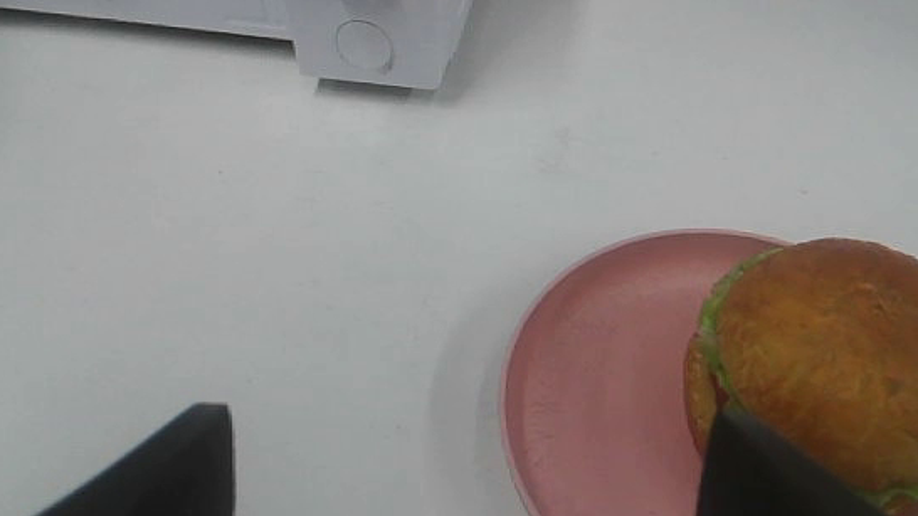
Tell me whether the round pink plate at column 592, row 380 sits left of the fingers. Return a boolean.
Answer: False
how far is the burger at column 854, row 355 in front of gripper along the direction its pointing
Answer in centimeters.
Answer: In the gripper's forward direction, the gap from the tips to the burger at column 854, row 355 measures 14.5cm.
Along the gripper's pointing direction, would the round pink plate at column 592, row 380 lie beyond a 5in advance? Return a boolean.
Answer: True
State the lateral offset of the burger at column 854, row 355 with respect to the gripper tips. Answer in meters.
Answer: The side-to-side move that centers the gripper on the burger at column 854, row 355 is 0.129m to the right.
